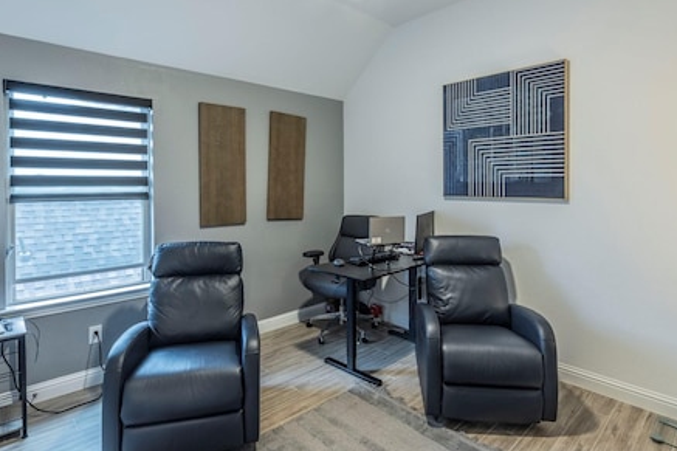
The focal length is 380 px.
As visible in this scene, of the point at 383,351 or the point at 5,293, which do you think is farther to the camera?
the point at 383,351

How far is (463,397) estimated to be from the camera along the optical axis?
235 centimetres

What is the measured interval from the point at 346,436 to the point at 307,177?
2565 mm

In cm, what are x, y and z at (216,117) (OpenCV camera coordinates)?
(-110, -100, 340)

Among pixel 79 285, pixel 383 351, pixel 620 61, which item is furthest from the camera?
pixel 383 351

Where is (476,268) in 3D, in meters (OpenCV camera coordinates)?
(1.06, 0.31, 2.92)

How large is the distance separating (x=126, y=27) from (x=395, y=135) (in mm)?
2512

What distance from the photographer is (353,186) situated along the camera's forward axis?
4393 millimetres

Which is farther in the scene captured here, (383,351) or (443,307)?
(383,351)

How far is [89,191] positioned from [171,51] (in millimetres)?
1262

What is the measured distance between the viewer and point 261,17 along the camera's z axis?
307cm

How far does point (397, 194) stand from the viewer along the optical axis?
3.94 m

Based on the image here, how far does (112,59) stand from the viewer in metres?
2.82

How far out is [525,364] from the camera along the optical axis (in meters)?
2.26

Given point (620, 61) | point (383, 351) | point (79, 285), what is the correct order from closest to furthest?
point (620, 61) < point (79, 285) < point (383, 351)

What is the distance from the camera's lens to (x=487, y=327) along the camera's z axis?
2.70 meters

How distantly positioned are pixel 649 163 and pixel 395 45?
2.46m

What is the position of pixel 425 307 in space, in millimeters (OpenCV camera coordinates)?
(607, 550, 2682)

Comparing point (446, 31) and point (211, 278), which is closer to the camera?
point (211, 278)

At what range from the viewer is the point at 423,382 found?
2472mm

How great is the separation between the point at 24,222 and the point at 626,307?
4139 millimetres

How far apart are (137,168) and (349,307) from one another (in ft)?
6.71

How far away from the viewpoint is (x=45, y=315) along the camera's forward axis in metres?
2.73
